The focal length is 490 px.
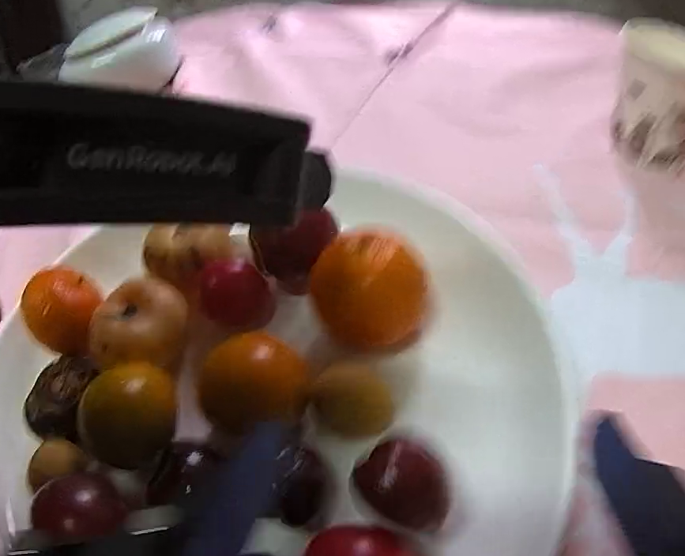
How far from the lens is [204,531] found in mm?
74

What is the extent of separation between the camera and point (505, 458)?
0.142 metres

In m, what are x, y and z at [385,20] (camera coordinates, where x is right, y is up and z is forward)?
(0.036, 0.280, 0.475)

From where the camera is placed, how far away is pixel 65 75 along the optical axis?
418mm

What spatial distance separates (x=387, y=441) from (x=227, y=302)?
0.312ft

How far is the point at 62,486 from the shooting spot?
0.132 metres

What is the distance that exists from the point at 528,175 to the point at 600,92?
0.137 m

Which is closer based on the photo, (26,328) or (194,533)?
(194,533)

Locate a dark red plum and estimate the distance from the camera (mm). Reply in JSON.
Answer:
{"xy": [402, 482], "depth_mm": 122}

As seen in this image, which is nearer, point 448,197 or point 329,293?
point 329,293

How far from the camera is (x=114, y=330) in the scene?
18.3cm

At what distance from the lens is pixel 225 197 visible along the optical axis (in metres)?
0.086

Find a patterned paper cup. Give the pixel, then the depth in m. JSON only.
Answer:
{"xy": [663, 106], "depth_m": 0.214}

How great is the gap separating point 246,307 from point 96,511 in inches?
3.98

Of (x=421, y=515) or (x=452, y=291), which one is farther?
(x=452, y=291)

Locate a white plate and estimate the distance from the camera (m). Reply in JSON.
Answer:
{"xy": [509, 331], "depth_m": 0.168}

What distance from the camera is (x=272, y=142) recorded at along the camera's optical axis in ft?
0.273

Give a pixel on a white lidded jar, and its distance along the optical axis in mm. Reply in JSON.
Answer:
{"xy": [122, 50], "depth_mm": 410}

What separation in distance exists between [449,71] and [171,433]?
0.342 meters

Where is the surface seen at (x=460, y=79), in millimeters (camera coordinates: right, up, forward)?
(89, 161, 359)

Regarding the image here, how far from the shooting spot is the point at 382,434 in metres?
0.167
